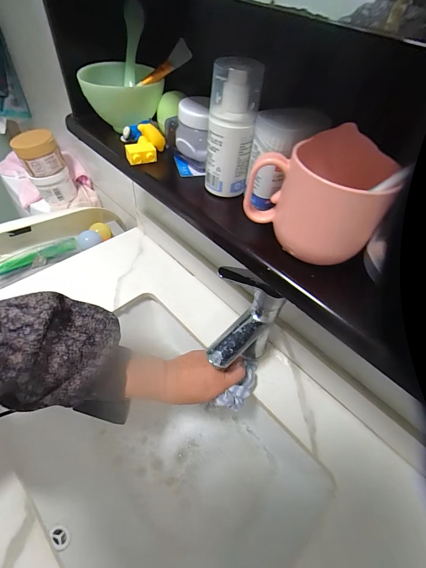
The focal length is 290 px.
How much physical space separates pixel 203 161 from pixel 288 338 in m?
0.306

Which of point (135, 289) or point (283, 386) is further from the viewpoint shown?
point (135, 289)

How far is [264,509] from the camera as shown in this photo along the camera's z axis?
42.8 centimetres

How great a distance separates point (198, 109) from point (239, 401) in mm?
380

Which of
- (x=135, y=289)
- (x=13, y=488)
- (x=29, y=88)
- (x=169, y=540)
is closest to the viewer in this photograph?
(x=13, y=488)

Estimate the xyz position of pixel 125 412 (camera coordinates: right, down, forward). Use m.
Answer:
(-0.116, 0.171, 0.379)

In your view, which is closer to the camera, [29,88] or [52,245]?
[52,245]

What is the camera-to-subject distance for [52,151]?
674mm

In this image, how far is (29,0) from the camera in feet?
1.968

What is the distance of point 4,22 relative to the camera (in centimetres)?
69.9

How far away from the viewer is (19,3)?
0.627 m

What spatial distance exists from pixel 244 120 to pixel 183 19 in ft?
0.485

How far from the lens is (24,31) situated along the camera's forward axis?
26.84 inches

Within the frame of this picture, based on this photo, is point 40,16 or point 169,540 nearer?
point 169,540

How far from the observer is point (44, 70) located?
0.758 meters

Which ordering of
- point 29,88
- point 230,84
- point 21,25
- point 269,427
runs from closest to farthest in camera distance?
point 230,84 → point 269,427 → point 21,25 → point 29,88

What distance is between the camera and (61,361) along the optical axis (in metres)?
0.316

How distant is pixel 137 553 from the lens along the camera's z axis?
397 mm

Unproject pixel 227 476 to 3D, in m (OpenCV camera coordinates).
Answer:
(0.024, 0.317, 0.471)

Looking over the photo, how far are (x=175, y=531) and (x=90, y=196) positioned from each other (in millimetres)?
776

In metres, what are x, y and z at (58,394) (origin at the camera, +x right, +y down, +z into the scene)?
(-0.169, 0.121, 0.312)

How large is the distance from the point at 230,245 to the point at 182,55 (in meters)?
0.252

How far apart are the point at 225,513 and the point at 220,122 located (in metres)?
0.523
